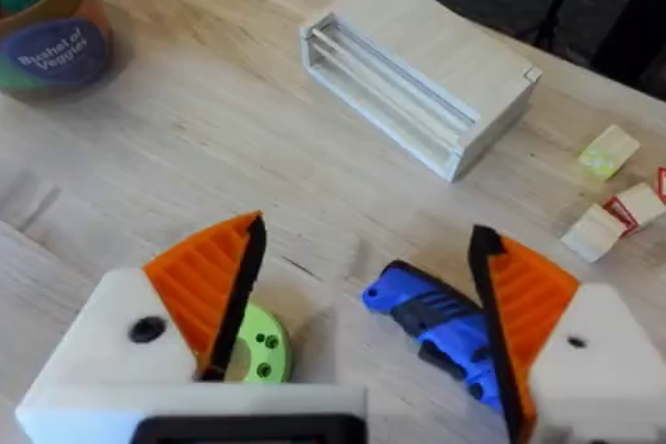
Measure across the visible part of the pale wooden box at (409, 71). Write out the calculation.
Real size ≈ 12.1 cm
Endpoints: (371, 122), (455, 14)
Size in the image = √((455 − 371)² + (122 − 14)²) = 137 px
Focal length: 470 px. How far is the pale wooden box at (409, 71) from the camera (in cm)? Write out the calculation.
Depth = focal length × real size / size in the image = 470 × 12.1 / 137 = 41.5 cm
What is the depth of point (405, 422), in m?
0.321
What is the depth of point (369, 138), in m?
0.422
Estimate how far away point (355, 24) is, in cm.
41.1
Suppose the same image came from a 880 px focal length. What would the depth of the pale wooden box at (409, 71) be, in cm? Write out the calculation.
Depth = focal length × real size / size in the image = 880 × 12.1 / 137 = 77.7 cm
